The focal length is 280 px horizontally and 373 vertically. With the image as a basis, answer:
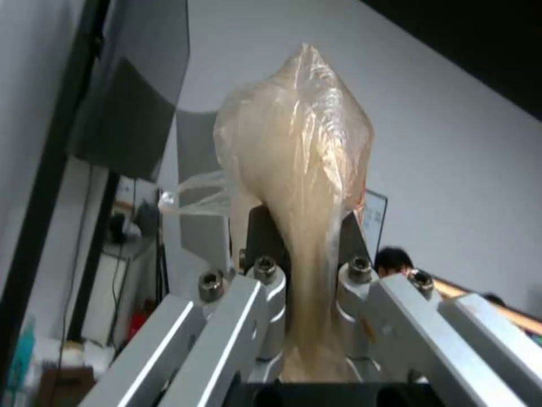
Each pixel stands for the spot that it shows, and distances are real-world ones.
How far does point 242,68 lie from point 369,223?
1.82 m

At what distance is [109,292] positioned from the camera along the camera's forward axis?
5.193 feet

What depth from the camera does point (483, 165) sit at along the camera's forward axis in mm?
3069

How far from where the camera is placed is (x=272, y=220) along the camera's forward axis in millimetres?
117

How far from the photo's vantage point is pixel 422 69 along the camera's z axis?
2.92 metres

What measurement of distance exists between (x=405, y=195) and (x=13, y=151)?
3.15 m

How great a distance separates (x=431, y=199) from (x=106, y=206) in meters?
3.11

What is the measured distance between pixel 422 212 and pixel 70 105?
3.22 metres

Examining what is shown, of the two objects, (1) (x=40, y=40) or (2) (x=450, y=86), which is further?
(2) (x=450, y=86)

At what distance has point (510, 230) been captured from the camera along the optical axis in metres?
3.11

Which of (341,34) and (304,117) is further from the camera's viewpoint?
(341,34)

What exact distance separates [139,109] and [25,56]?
30.5 cm

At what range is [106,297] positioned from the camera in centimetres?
157.7

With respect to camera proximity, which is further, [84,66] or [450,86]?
[450,86]

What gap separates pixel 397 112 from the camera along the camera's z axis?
296.5 cm

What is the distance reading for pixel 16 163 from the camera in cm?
67.6

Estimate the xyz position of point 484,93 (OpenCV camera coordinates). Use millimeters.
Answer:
(2372, -917, 3029)

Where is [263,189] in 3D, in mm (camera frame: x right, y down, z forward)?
(-4, -4, 118)

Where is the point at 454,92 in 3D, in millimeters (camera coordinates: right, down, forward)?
(2018, -912, 3001)

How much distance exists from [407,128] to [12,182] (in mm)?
3191

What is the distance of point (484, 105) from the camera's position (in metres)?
3.04

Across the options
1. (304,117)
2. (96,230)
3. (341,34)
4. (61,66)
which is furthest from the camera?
(341,34)

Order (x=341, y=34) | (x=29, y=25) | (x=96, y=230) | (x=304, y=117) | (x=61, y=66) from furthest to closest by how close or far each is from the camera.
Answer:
1. (x=341, y=34)
2. (x=96, y=230)
3. (x=61, y=66)
4. (x=29, y=25)
5. (x=304, y=117)
